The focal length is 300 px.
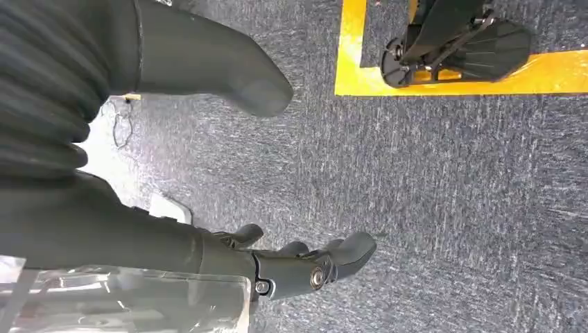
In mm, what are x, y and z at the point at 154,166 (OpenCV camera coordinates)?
(-586, -10, 1249)

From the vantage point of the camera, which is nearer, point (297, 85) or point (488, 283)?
point (488, 283)

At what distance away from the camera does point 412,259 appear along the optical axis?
1.921ft

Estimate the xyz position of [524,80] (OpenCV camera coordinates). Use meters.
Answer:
(0.360, -0.137, 0.465)

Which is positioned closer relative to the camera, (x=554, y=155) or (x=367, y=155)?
(x=554, y=155)

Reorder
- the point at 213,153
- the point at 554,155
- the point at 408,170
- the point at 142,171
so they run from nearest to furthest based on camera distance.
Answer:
1. the point at 554,155
2. the point at 408,170
3. the point at 213,153
4. the point at 142,171

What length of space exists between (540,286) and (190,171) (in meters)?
0.992

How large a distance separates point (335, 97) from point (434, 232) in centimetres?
35.0

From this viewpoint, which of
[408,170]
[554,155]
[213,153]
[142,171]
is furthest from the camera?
[142,171]

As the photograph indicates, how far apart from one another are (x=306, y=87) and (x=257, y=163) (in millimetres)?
260

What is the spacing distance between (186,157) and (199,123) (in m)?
0.145

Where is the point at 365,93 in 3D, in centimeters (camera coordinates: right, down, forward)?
(15.1, -16.1, 64.0)

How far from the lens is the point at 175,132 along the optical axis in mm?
1129

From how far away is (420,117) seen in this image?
1.864ft

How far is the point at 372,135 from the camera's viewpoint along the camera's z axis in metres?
0.633

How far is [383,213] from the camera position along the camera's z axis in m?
0.624

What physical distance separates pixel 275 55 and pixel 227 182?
0.409 metres

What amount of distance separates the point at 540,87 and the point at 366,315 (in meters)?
0.534

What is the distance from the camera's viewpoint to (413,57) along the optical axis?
469mm

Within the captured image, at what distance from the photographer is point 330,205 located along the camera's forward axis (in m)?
0.708

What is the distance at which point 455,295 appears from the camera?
0.537 meters

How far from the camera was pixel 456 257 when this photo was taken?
1.754ft

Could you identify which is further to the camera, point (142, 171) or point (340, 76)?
point (142, 171)
